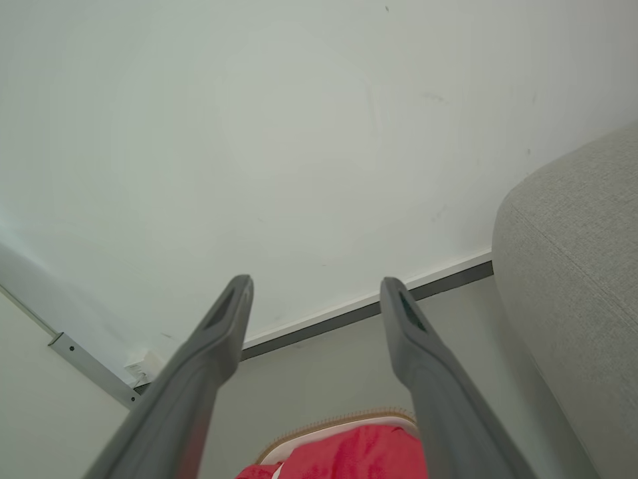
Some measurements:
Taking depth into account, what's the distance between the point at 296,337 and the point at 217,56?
roughly 0.690 m
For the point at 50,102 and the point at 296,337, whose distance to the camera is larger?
the point at 296,337
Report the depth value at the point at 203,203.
roughly 0.740 m
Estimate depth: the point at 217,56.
roughly 0.597 m
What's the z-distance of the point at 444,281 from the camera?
roughly 0.778 m
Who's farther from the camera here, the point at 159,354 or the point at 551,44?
the point at 159,354
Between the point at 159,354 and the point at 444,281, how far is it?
roughly 0.882 m
